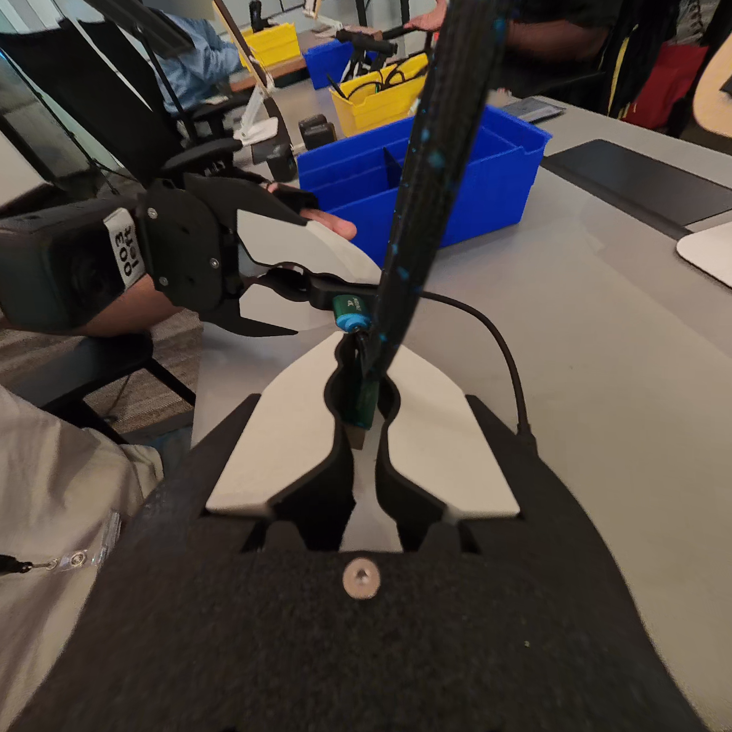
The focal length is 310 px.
Question: The surface at x=305, y=317 — depth?
(a) 7.7in
(b) 5.5in
Answer: (a) 7.7in

Question: Seen from the camera, which is farther off, the hard green plug @ x=363, y=400 or the surface at x=663, y=287?
(a) the surface at x=663, y=287
(b) the hard green plug @ x=363, y=400
Answer: (a) the surface at x=663, y=287

Question: Order the surface at x=100, y=408 and the surface at x=26, y=665 by distance to the camera: which is closest?
(a) the surface at x=26, y=665
(b) the surface at x=100, y=408
Answer: (a) the surface at x=26, y=665

Question: How much distance separates the camera from the surface at x=510, y=395?
(a) 11.0in
(b) 19.4in
Answer: (a) 11.0in

Question: Which of these is closer to the viewer: the surface at x=433, y=504 or the surface at x=409, y=371?
(a) the surface at x=409, y=371
(b) the surface at x=433, y=504
Answer: (b) the surface at x=433, y=504

